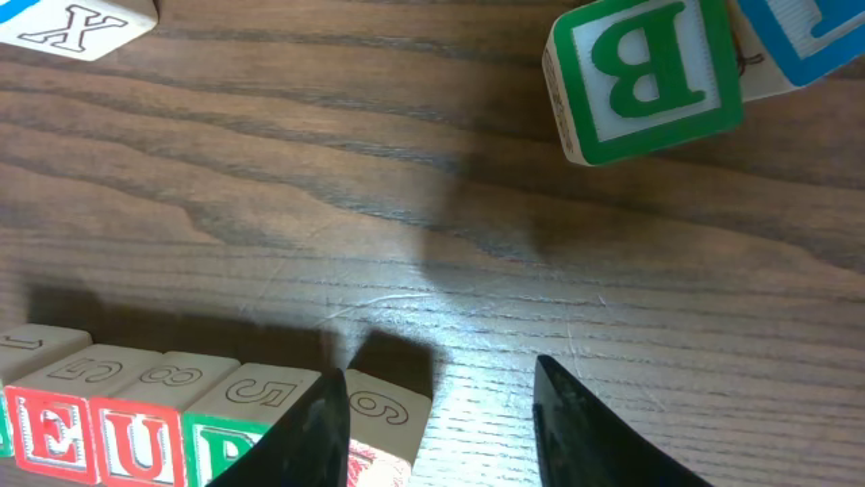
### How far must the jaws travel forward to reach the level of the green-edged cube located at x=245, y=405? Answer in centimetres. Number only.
2.1

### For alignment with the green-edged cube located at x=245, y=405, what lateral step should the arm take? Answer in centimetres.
left by 5.2

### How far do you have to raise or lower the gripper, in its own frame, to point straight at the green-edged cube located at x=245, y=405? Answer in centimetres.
down by 2.3

